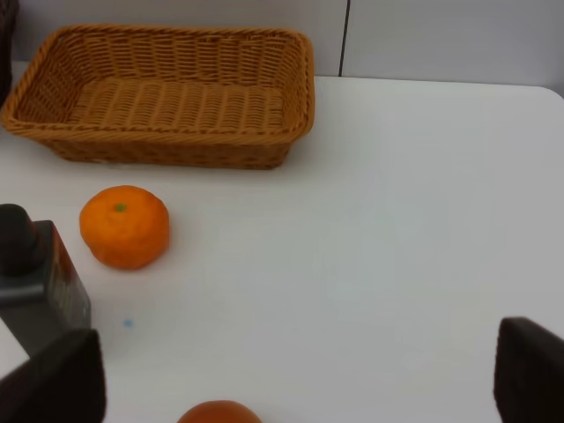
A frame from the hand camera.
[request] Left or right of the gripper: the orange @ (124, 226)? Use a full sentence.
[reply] The lateral correction needed for the orange @ (124, 226) is to the left.
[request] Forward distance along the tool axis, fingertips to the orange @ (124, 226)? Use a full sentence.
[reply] Depth-wise, along the approach, the orange @ (124, 226) lies in front of the fingers by 0.30 meters.
